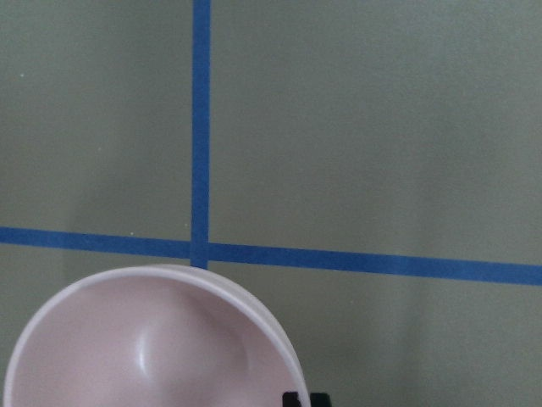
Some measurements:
need distance point (386, 334) to point (135, 239)
[centimetres] Just the number. -> 14.5
How much distance separates the camera from point (241, 269)? [centimetres] Just the number. -> 21.2
what's the real distance point (462, 108) to point (251, 328)
[centimetres] Just the number. -> 15.0
